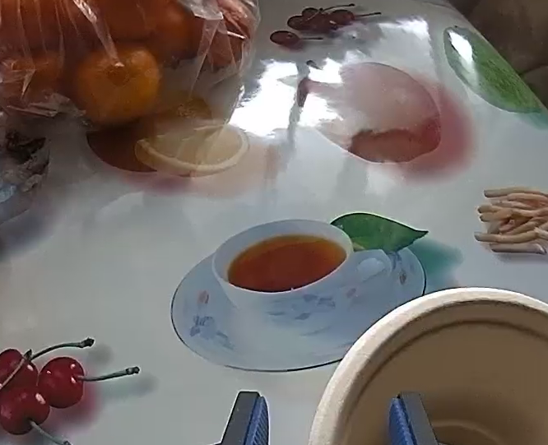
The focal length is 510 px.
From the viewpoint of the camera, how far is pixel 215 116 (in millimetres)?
257

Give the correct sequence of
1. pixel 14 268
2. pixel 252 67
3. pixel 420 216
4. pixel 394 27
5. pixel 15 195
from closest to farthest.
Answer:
pixel 14 268
pixel 15 195
pixel 420 216
pixel 252 67
pixel 394 27

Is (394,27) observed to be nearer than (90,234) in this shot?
No

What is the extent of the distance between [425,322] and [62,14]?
0.197 metres

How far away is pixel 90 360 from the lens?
17.2 cm

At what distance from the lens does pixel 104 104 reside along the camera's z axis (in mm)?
222

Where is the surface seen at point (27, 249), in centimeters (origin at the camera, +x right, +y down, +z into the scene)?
(-10.3, 0.9, 19.4)

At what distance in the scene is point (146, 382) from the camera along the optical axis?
0.171m

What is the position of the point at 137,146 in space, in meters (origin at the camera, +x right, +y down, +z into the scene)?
(-0.066, -0.037, 0.236)

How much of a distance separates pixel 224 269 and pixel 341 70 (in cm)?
15.8

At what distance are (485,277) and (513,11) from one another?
17.71 inches

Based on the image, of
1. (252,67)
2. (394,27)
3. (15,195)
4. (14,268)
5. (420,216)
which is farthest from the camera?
(394,27)

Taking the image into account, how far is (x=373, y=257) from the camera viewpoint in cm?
22.1

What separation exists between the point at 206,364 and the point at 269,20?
0.236 meters

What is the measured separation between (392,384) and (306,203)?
0.105m

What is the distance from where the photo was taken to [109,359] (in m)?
0.174

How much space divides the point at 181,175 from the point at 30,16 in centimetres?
10.6

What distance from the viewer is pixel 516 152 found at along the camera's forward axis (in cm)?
27.5

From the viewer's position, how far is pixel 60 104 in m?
0.216

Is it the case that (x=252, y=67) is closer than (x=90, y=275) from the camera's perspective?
No

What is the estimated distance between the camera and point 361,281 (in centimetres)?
21.3

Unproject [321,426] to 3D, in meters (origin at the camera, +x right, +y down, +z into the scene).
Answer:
(0.012, 0.052, 0.123)

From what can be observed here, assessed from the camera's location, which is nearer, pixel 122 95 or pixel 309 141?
pixel 122 95
